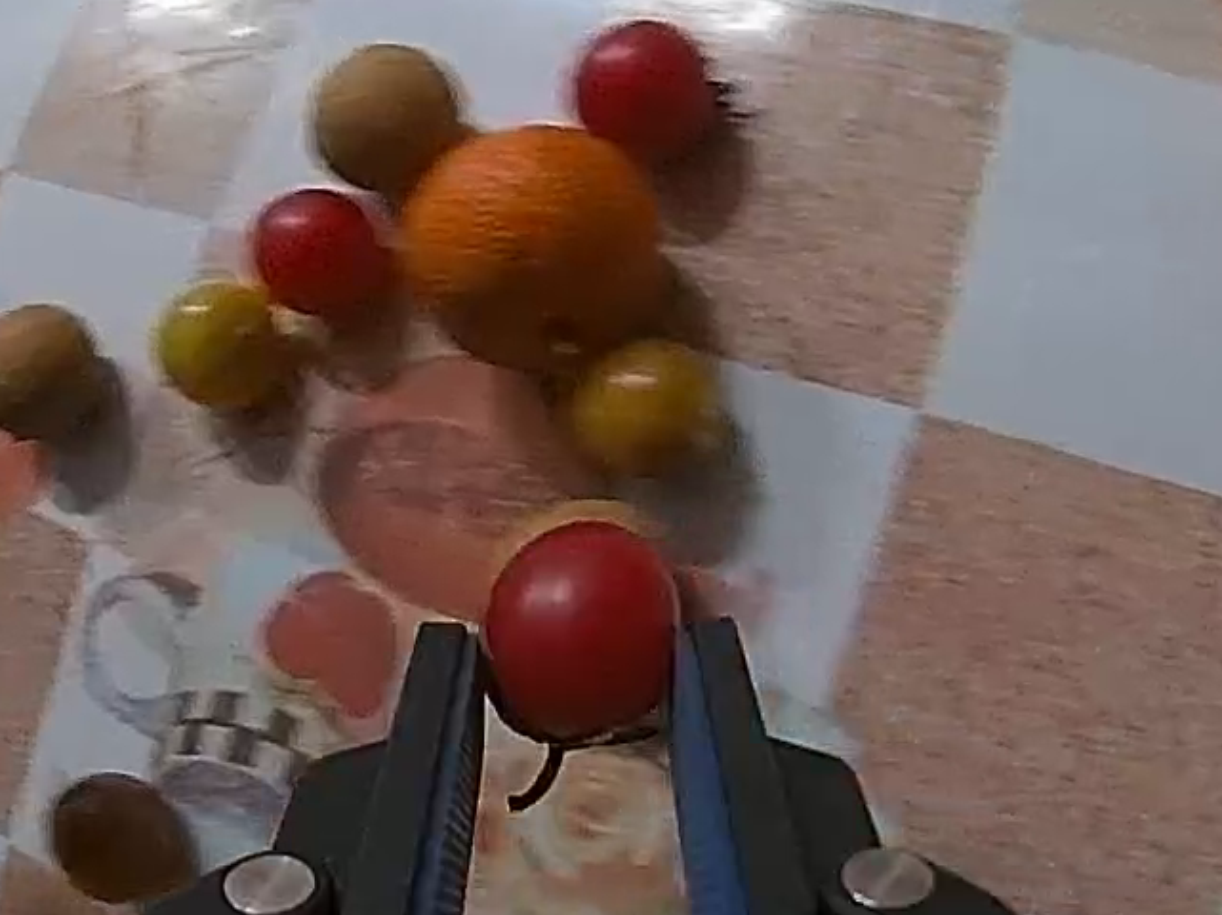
Operator: if the fingers only open to 4cm, is the red tomato near (315, 248) too wide for them?
Robot: No
Operator: State which way the red tomato near (315, 248) must move sideways for it to be horizontally centred in the photo.
Robot: Right
